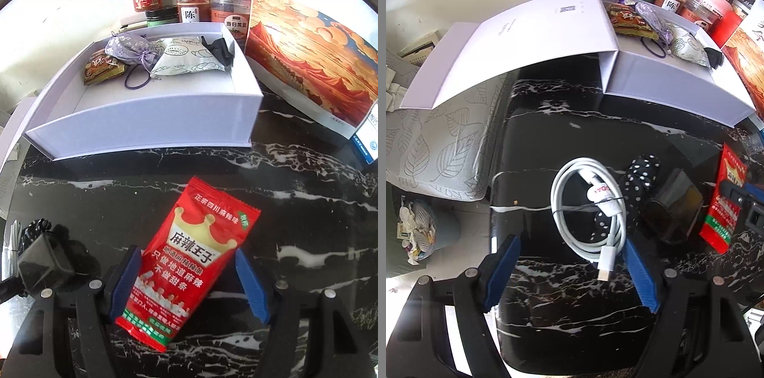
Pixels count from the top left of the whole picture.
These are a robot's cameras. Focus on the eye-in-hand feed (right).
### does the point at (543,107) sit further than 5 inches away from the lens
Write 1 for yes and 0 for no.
1

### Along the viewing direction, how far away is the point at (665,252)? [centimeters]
The camera is 14.9 centimeters from the point at (665,252).

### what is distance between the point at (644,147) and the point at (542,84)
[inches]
5.4 inches

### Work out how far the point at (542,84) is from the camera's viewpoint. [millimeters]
I'd say 183 millimeters.

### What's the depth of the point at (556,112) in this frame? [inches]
Depth: 6.8 inches.

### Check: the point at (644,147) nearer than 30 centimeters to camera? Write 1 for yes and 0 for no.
1

